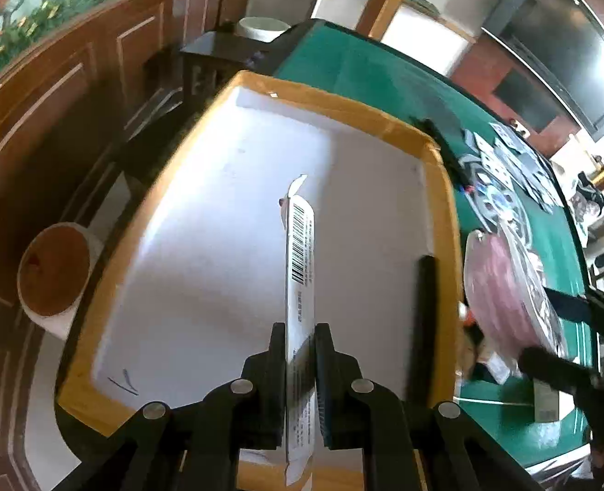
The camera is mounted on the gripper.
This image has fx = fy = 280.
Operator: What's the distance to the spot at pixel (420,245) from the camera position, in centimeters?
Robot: 24.5 cm.
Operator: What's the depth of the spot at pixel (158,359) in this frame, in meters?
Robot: 0.150 m.
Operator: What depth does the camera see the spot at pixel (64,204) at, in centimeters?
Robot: 74.4 cm.
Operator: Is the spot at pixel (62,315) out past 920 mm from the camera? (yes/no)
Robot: No.
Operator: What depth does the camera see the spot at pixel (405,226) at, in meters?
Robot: 0.254 m.
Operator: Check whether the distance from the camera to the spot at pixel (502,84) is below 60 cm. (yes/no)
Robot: No.
